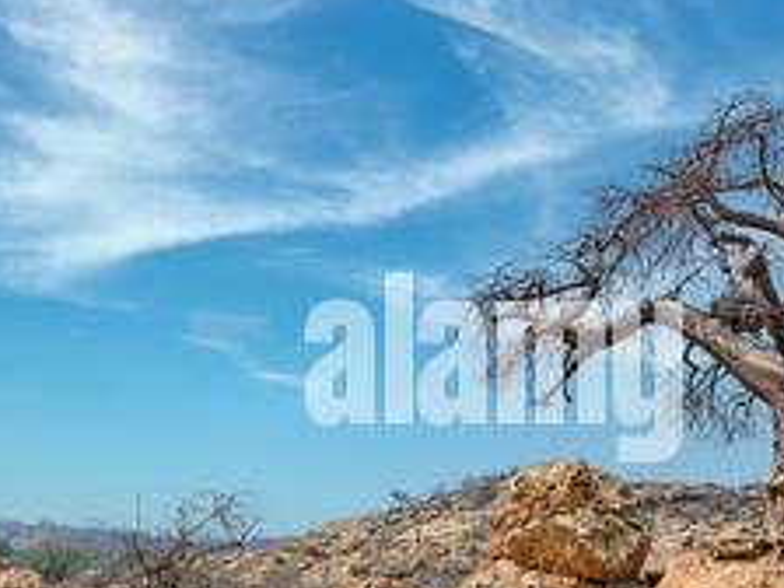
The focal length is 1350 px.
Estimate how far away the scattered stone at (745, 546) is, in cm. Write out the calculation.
Edges: (710, 543), (772, 543)
Physical span ≈ 38.0 cm
Span in the image = 772 - 710 = 62 px
Depth = focal length * physical span / span in the image = 1350 * 38.0 / 62 = 827.4 cm
